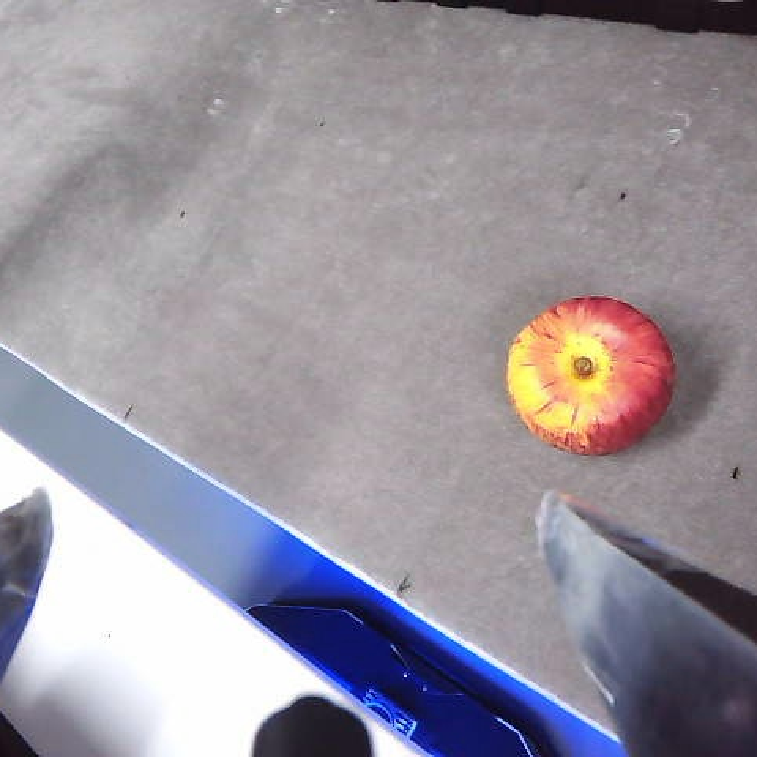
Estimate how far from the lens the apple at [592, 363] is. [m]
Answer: 0.311 metres
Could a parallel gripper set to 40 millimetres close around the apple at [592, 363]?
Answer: no
